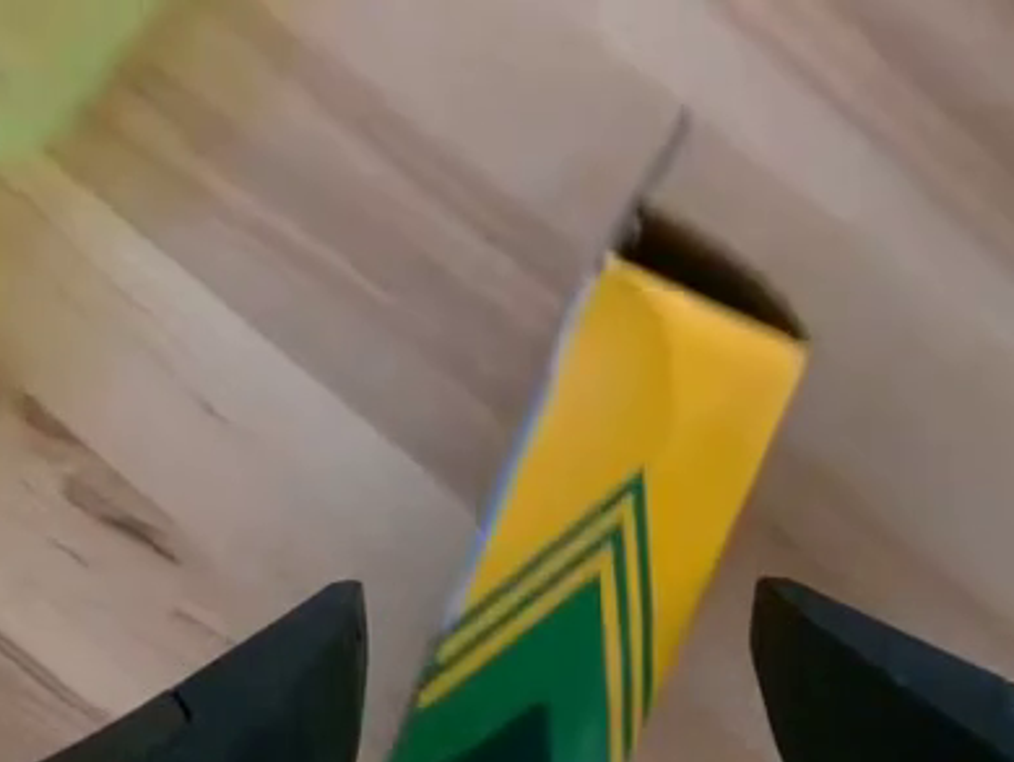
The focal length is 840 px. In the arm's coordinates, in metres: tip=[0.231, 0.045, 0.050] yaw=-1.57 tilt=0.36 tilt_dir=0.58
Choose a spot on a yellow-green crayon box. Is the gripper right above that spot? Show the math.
Yellow-green crayon box: pixel (646, 495)
Going straight down, the gripper lands at: (572, 614)
Gap right in the picture ≈ 0.010 m
Gap up in the picture ≈ 0.017 m
Picture right, in the arm's axes = (cos(yaw), sin(yaw)) = (cos(-1.57), sin(-1.57)) = (0.001, -1.000)
Picture up, in the arm's axes = (-sin(yaw), cos(yaw)) = (1.000, 0.001)
Move = gap right × picture right + gap up × picture up = 0.010 × (0.001, -1.000) + 0.017 × (1.000, 0.001) = (0.017, -0.010) m
Goal = tip + move = (0.231, 0.045) + (0.017, -0.010) = (0.248, 0.035) m
Length of the move = √(0.017² + (-0.010)²) = 0.01972 m
Lined up (within 0.02 m)? 0.01972 < 0.02, so yes
